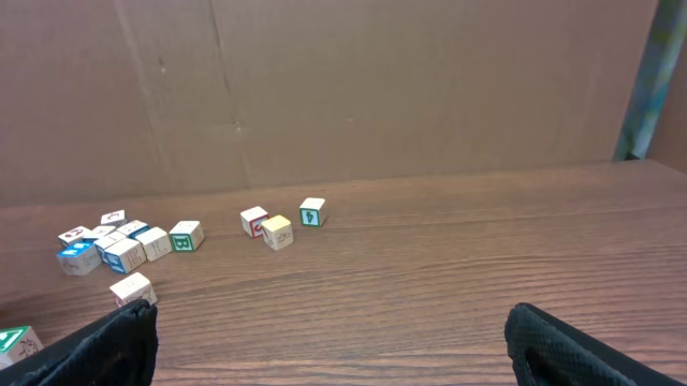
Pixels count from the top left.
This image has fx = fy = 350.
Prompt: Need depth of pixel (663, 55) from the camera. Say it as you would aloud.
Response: Five hundred forty-three millimetres

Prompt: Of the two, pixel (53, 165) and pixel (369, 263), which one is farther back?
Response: Pixel (53, 165)

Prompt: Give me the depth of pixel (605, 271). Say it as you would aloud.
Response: Three hundred sixty-six millimetres

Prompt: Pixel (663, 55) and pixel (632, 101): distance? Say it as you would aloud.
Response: Seventy-four millimetres

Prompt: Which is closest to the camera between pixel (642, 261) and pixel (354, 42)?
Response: Pixel (642, 261)

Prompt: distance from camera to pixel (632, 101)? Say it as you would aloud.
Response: Five hundred seventy-five millimetres

